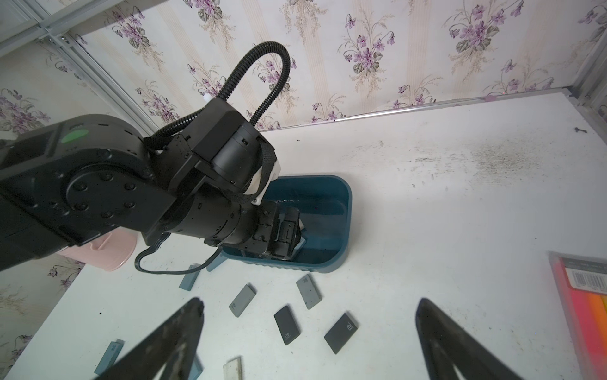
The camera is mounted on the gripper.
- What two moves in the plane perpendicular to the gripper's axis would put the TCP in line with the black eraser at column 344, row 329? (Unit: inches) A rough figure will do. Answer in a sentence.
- It's 2 inches to the right and 9 inches down.
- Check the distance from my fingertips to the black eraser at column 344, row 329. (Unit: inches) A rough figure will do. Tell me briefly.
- 10 inches from the fingertips.
